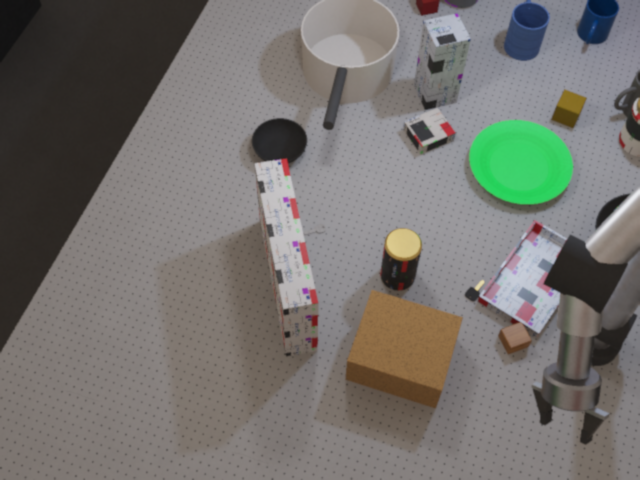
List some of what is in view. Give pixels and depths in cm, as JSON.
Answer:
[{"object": "plate", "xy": [521, 162], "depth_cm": 179.2}, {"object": "tray", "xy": [525, 280], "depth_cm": 165.7}]

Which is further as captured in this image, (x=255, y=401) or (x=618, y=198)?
(x=618, y=198)

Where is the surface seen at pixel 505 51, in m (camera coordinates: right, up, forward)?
(0.404, 0.411, 1.945)

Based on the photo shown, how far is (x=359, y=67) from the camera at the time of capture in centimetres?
177.1

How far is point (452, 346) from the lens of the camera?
4.920 feet

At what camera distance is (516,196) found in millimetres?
1739

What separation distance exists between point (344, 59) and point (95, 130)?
1.011m

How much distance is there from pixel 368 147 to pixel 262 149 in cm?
21.5

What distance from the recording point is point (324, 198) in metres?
1.748

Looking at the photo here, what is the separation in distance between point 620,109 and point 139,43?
157.5cm

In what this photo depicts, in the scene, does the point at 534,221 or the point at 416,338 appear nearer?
the point at 416,338

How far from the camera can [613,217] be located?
1.032 metres

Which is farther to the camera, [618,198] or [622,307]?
[618,198]

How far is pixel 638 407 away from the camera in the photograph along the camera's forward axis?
153.7 cm

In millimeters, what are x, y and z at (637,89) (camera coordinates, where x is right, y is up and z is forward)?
(636, 301, 1789)

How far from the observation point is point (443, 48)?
170.6 centimetres

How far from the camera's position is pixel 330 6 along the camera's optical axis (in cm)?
188.3

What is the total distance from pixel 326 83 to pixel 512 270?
21.19 inches
